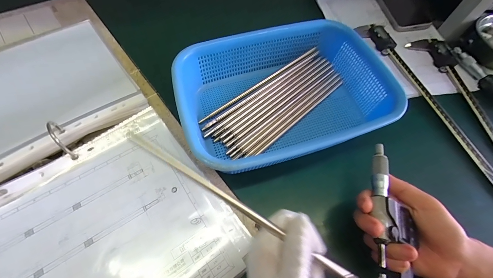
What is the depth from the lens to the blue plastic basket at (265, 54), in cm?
34.1
